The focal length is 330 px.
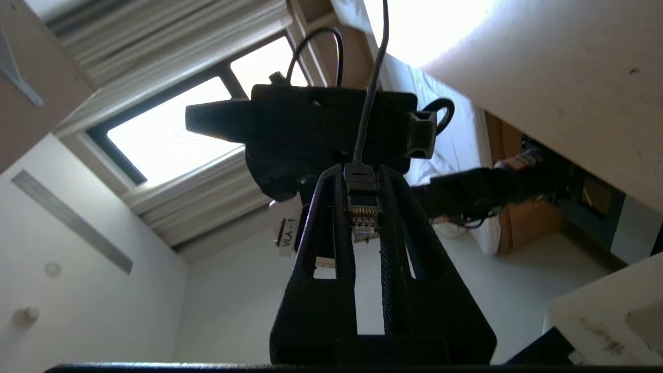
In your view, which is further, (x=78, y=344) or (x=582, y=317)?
(x=78, y=344)

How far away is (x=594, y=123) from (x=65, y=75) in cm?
117.8

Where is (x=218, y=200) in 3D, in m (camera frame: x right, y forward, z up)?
(-0.973, 2.897, -0.111)

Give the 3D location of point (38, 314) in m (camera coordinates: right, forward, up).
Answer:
(-1.403, 1.592, -0.607)

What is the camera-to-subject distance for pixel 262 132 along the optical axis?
0.224m

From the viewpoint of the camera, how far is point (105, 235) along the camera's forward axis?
219.3 cm

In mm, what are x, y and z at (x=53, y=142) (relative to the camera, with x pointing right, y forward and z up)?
(-1813, 2166, 299)

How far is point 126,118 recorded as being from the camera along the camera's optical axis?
2398mm

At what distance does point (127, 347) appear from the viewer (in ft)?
6.461

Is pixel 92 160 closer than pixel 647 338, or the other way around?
pixel 647 338

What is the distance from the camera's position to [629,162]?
0.366 metres

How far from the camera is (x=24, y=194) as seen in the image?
1812mm

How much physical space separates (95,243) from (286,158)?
2379 millimetres

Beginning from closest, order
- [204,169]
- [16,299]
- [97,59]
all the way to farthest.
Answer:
1. [16,299]
2. [97,59]
3. [204,169]

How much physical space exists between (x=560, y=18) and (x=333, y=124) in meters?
0.320

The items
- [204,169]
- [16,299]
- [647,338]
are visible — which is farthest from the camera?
[204,169]

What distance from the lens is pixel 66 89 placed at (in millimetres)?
888

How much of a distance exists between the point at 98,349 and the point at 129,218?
0.990m

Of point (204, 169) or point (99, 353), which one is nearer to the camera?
point (99, 353)

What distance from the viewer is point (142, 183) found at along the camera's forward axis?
263.4 centimetres

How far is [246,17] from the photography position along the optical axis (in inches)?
86.22

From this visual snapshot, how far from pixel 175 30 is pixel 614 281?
99.57 inches

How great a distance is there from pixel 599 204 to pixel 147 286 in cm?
258.8
